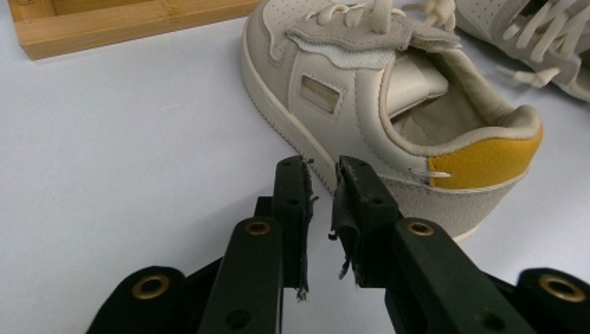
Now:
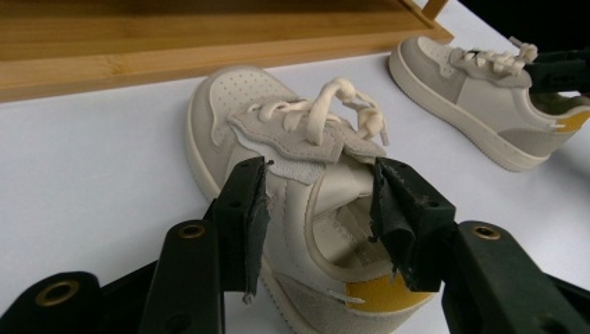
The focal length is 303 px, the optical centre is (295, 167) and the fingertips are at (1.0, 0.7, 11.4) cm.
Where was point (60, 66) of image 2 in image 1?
[121, 13]
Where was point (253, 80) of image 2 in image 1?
[305, 0]
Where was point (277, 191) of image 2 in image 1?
[346, 84]
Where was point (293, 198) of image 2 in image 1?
[363, 86]
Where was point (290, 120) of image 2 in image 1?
[352, 16]
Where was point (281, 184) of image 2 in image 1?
[349, 76]
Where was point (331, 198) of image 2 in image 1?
[401, 97]
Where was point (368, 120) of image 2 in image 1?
[437, 5]
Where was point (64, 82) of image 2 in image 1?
[126, 27]
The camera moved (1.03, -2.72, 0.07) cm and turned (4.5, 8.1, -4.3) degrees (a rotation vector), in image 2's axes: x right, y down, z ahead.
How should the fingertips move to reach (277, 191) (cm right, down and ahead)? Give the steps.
Match in image 1: (346, 84)
Lens distortion: small
With the camera's turn undone = (346, 84) rotated by (-4.5, -8.1, 4.3) degrees = (307, 112)
Disparity in y = 112 − 191 = -79 px
Pixels from centre = 112 − 167 = -55 px
Depth = (focal length × move down − pixels from centre × move ahead) / disparity = (303 × (-2.72) − (-55) × 0.07) / (-79) = (-824.16 − (-3.85)) / (-79) = -820.31 / (-79) = 10.4 cm
Right of the camera = (x − centre x) × depth / focal length = (277 − 295) × 10.4 / 303 = -0.6 cm
Down from the camera = (y − centre y) × depth / focal length = (191 − 167) × 10.4 / 303 = 0.8 cm
From the fingertips = (right, down, depth) − fingertips = (-0.6, 0.8, 10.4) − (1.0, 0.7, 11.4) = (-1.6, 0.1, -1.0) cm
If I closed now, would that point be between the fingertips? yes
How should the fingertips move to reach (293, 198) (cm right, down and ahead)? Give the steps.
Match in image 1: (363, 86)
Lens distortion: small
With the camera's turn undone = (363, 86) rotated by (-4.5, -8.1, 4.3) degrees = (323, 116)
Disparity in y = 116 − 198 = -82 px
Pixels from centre = 116 − 167 = -51 px
Depth = (focal length × move down − pixels from centre × move ahead) / disparity = (303 × (-2.72) − (-51) × 0.07) / (-82) = (-824.16 − (-3.57)) / (-82) = -820.59 / (-82) = 10.0 cm
Right of the camera = (x − centre x) × depth / focal length = (293 − 295) × 10.0 / 303 = -0.1 cm
Down from the camera = (y − centre y) × depth / focal length = (198 − 167) × 10.0 / 303 = 1.0 cm
From the fingertips = (right, down, depth) − fingertips = (-0.1, 1.0, 10.0) − (1.0, 0.7, 11.4) = (-1.1, 0.3, -1.4) cm
If I closed now, would that point be between the fingertips? yes
